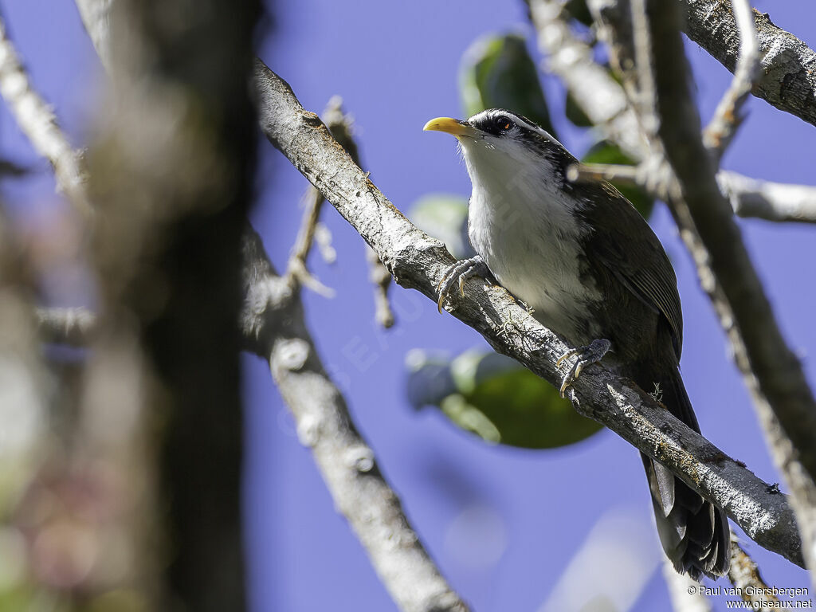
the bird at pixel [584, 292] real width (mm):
89
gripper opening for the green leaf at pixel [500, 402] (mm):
33
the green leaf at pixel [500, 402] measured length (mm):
76
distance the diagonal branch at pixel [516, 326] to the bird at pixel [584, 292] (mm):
101
